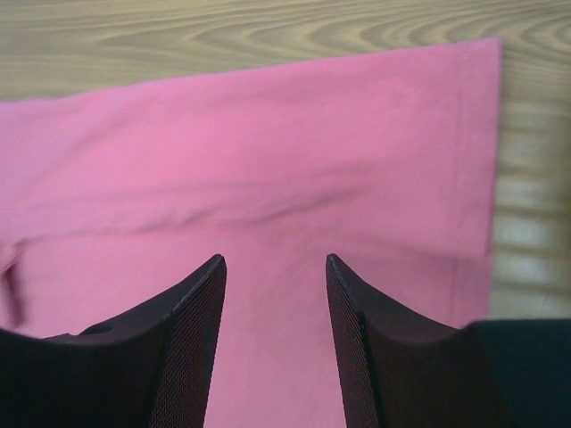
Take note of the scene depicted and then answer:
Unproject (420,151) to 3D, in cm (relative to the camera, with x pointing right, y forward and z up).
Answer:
(8.0, 20.9, 3.9)

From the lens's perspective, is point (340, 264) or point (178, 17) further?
point (178, 17)

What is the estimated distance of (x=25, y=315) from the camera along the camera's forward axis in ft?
1.030

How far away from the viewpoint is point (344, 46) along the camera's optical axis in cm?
22.6

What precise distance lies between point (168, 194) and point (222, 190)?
47 millimetres

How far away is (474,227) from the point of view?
199 mm

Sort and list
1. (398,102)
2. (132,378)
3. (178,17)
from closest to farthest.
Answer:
(132,378)
(398,102)
(178,17)

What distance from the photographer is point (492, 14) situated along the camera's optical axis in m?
0.199

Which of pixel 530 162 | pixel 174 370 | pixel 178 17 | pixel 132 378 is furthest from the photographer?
pixel 178 17

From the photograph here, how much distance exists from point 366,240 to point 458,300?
6.2 centimetres

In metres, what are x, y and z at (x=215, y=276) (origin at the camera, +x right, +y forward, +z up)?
(-0.027, 0.130, -0.023)

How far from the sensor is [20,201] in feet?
1.046

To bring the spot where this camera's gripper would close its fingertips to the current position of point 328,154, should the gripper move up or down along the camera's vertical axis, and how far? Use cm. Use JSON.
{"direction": "up", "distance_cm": 5.9}

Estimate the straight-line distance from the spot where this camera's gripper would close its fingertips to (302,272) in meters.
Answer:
0.086

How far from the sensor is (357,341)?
0.085 meters

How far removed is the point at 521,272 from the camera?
0.191 metres

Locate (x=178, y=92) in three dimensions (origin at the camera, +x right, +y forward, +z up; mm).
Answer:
(-83, 266, 94)

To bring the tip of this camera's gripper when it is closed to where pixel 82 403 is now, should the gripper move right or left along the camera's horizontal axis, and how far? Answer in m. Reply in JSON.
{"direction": "left", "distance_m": 0.026}

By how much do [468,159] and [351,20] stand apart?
116mm

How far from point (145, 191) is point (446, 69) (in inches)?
8.93

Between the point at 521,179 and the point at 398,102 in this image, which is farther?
the point at 398,102

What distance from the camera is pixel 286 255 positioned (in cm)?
23.6

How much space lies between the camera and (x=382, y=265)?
0.215 meters

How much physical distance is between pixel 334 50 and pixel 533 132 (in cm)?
12.8

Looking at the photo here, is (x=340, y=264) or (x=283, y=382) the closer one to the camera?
(x=340, y=264)

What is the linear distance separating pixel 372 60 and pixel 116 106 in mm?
205

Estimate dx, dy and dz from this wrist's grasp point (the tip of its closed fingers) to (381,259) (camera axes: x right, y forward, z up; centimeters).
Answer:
(6.4, 6.7, -0.7)
